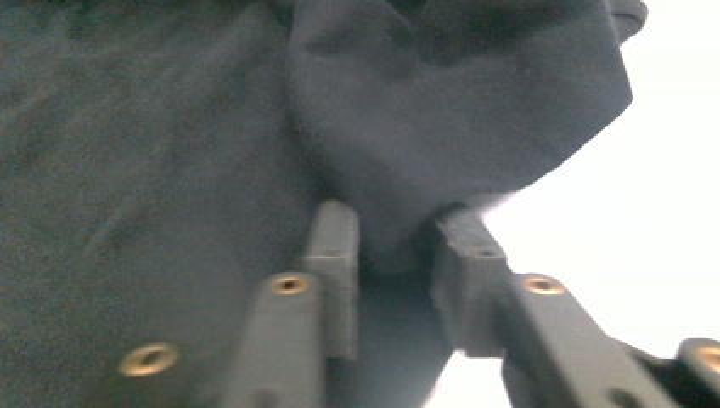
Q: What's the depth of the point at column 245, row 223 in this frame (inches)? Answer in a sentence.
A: Along the camera's viewing axis, the point at column 245, row 223 is 4.2 in out.
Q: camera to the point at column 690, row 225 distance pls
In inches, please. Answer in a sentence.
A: The camera is separated from the point at column 690, row 225 by 5.7 in.
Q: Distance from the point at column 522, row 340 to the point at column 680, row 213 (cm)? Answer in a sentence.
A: A straight line from the point at column 680, row 213 to the point at column 522, row 340 would be 13.2 cm long.
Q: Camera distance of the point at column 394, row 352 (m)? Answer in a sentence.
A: In camera coordinates, the point at column 394, row 352 has a depth of 0.092 m.
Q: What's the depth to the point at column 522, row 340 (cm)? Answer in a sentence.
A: From the viewpoint of this photo, the point at column 522, row 340 is 6.2 cm away.
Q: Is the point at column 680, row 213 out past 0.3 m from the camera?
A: no
